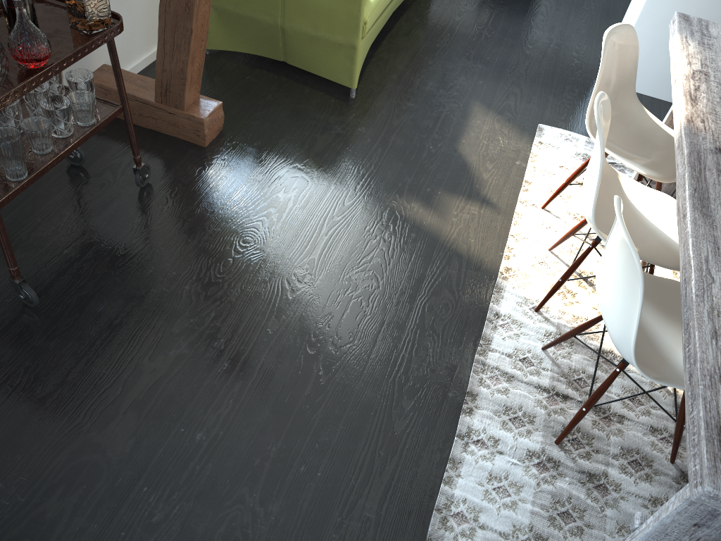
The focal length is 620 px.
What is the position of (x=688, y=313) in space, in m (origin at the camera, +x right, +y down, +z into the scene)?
(0.76, 0.10, 1.45)

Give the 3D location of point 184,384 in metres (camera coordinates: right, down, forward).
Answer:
(-0.56, 0.36, 2.00)

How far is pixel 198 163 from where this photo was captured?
2.80 m

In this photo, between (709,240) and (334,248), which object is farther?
(334,248)

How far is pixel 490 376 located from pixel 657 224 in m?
0.83

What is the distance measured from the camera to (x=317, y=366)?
2122 mm

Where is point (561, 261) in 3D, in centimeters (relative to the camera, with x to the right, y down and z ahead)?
(86, -4, 267)

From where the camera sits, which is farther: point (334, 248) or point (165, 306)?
point (334, 248)

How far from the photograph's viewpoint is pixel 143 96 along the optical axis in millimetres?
2821

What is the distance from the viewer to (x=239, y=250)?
2.45m

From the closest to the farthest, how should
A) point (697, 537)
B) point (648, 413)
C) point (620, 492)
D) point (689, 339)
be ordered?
point (689, 339)
point (697, 537)
point (620, 492)
point (648, 413)

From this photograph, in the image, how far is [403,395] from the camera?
2.09 meters

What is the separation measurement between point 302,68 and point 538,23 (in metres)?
1.99

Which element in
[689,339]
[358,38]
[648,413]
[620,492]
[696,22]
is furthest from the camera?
[358,38]

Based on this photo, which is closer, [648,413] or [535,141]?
[648,413]

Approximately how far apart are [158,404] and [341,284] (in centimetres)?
81

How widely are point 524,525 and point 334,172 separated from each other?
5.60 ft

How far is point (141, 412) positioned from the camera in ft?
6.27

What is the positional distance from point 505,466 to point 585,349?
633 millimetres

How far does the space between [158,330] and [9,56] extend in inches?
37.9

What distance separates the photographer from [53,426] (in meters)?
1.84

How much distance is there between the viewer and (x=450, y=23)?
4219mm

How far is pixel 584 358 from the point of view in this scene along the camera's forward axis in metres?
2.31
